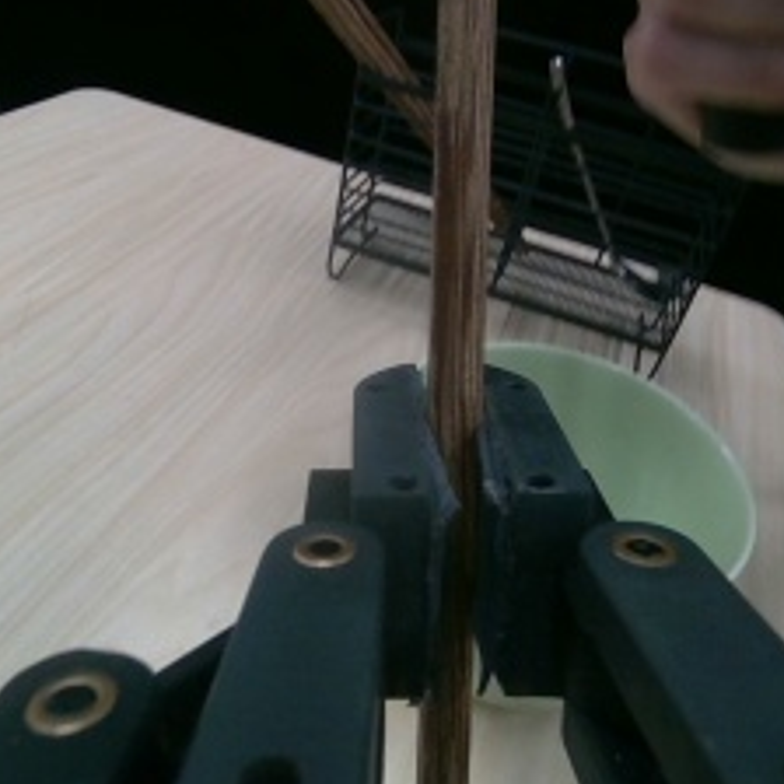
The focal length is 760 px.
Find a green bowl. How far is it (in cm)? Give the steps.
Pixel: (659, 460)
Edges: (520, 343), (750, 548)
Size in the image = √((750 − 520)² + (548 − 343)²) = 308 px
Real size ≈ 10.7 cm
Distance from the camera = focal length × real size / size in the image = 760 × 10.7 / 308 = 26.4 cm
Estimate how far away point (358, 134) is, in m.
0.427
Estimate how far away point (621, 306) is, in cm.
49.6
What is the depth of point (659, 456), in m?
0.278
